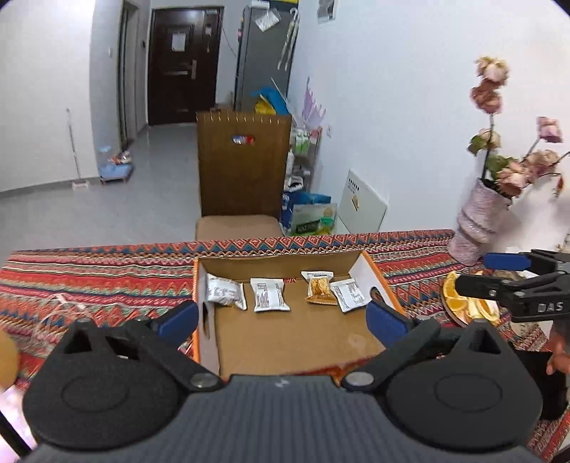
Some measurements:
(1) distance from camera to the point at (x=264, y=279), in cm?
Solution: 49.4 cm
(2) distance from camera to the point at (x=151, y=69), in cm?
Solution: 320.5 cm
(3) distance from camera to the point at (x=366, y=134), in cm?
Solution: 129.5 cm
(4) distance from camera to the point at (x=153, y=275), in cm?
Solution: 47.2 cm
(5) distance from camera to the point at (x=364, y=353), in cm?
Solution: 39.5 cm
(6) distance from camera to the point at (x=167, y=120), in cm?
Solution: 380.4 cm
